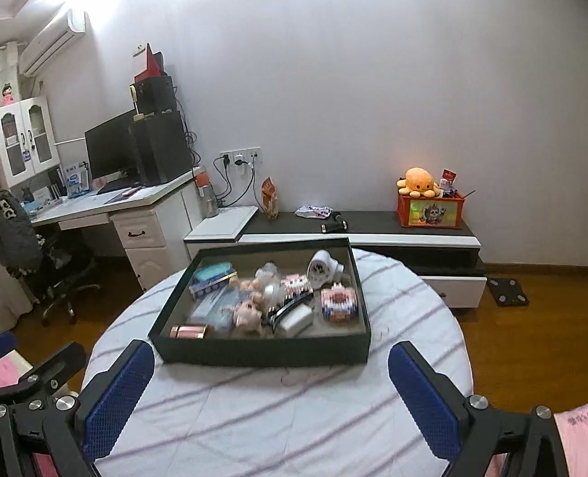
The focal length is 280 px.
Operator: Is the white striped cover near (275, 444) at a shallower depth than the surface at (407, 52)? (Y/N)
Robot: Y
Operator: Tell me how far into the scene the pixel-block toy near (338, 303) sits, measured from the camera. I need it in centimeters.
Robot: 39.4
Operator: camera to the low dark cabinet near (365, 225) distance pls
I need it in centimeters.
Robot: 138.1
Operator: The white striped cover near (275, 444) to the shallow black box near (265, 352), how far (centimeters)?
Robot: 11.2
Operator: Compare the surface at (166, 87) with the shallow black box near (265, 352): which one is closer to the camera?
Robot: shallow black box near (265, 352)
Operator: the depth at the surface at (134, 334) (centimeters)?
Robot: 38.6
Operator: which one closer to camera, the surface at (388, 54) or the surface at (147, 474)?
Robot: surface at (147, 474)
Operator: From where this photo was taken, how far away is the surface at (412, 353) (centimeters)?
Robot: 9.2
